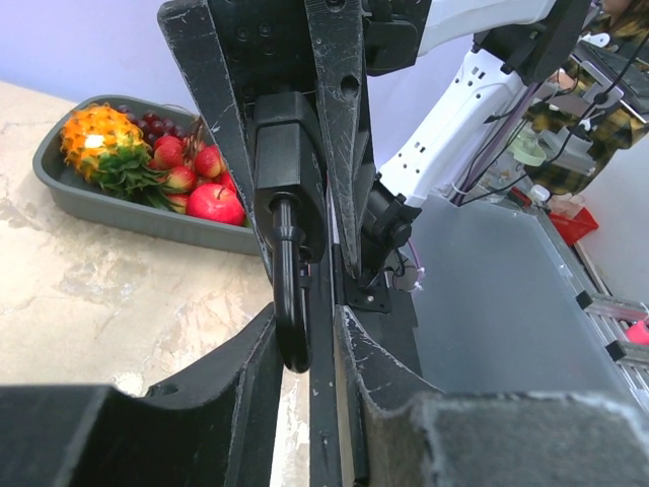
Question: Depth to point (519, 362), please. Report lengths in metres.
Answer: 0.598

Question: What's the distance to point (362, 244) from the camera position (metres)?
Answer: 0.578

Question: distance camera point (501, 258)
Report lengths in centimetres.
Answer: 79.2

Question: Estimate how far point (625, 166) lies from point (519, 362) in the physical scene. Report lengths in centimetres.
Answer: 272.1

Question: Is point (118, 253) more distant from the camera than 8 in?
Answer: Yes.

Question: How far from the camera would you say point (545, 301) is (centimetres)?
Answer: 73.6

